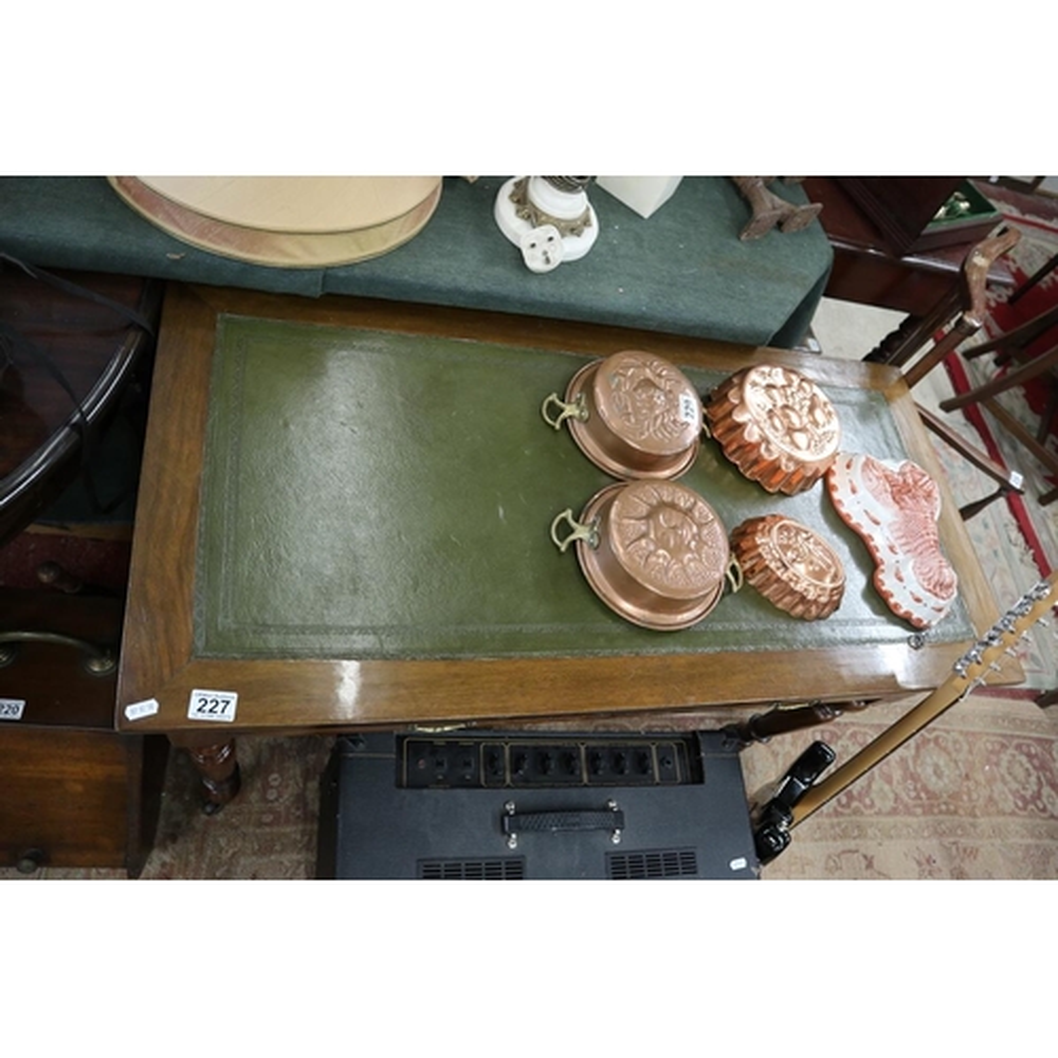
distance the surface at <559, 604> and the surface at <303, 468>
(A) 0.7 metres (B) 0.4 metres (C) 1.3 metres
B

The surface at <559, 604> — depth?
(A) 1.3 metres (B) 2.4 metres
A

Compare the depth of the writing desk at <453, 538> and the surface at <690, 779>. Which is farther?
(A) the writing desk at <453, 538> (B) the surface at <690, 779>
B

